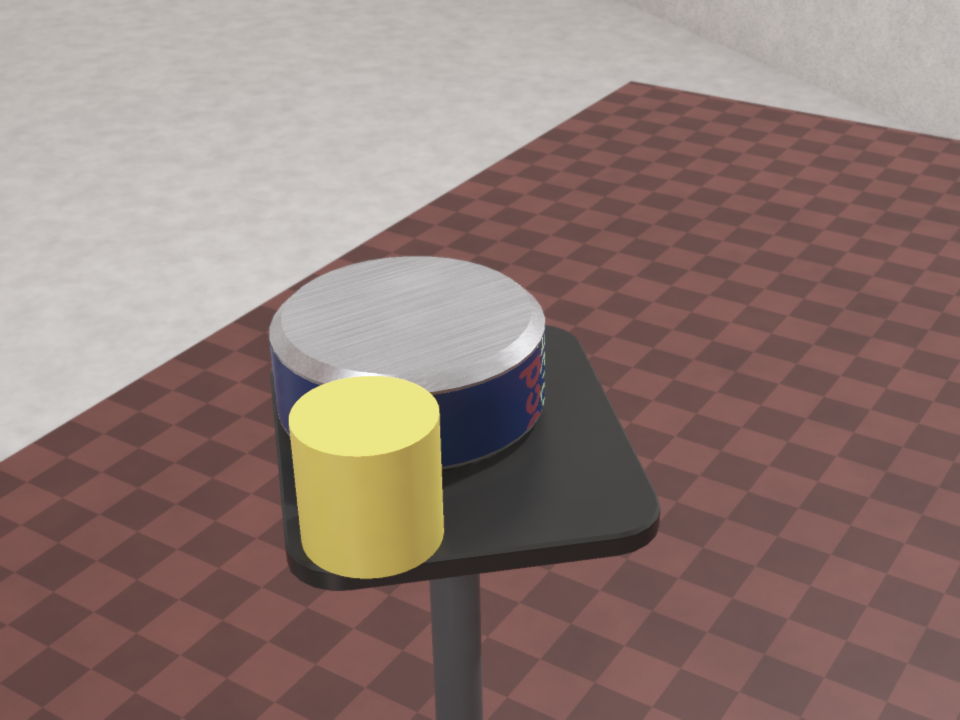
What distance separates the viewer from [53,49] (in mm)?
4081

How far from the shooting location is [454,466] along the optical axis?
0.395m

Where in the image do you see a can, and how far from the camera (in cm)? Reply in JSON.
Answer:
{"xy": [421, 343], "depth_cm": 39.6}

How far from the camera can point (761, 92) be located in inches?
142.80

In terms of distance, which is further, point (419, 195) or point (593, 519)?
point (419, 195)

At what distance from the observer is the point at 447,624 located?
17.68 inches

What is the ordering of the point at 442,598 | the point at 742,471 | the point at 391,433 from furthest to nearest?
1. the point at 742,471
2. the point at 442,598
3. the point at 391,433

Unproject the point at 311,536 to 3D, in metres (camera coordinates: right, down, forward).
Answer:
(-0.045, 0.047, 0.359)

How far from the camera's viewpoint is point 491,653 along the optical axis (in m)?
0.637

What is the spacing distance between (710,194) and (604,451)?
0.731 metres

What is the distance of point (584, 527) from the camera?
375 mm

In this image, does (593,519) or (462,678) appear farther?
(462,678)

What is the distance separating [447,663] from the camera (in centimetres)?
45.8

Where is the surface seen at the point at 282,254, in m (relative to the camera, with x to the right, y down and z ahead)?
(-0.412, -0.220, 2.805)

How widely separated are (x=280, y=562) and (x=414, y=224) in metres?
0.425

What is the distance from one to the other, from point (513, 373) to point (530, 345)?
0.039 feet

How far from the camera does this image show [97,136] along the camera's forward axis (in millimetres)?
3427

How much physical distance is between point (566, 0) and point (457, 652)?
420.9 cm
